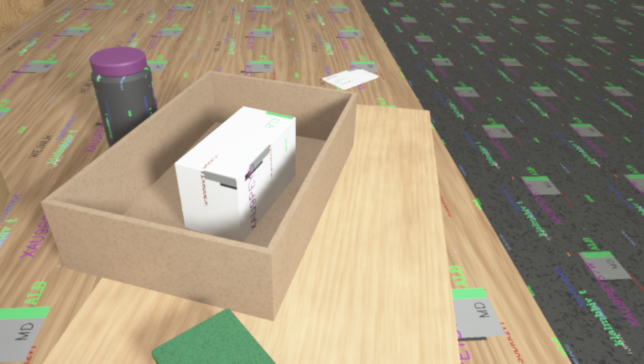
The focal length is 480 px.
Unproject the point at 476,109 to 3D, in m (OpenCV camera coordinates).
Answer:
(0.704, -0.330, 2.182)

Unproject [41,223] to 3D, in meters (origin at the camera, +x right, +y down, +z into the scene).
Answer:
(-0.282, 0.042, 0.482)

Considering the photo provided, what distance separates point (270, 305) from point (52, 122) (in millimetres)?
461

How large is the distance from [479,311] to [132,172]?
0.363 m

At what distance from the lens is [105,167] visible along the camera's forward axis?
45.2cm

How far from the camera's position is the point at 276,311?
394 mm

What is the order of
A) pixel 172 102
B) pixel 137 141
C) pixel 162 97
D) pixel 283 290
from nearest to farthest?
pixel 283 290
pixel 137 141
pixel 172 102
pixel 162 97

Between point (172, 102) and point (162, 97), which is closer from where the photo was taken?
point (172, 102)

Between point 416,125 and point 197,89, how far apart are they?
12.02 inches

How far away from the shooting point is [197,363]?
12.73 inches

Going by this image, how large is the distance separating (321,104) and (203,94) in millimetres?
153

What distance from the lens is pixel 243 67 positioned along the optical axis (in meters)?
0.841

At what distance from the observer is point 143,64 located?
0.549m

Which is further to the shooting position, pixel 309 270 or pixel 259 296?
pixel 309 270

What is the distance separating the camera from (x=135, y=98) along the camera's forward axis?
55.0 cm

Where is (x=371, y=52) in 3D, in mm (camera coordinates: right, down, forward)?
(96, -250, 924)

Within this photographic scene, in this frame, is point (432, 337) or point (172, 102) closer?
point (432, 337)

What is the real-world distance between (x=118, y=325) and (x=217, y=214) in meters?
0.126

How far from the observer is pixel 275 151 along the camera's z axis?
486 millimetres

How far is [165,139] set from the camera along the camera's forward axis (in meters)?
0.547

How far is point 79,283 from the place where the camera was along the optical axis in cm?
41.8

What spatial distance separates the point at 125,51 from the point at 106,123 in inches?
3.40

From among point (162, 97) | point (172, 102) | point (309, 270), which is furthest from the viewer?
point (162, 97)
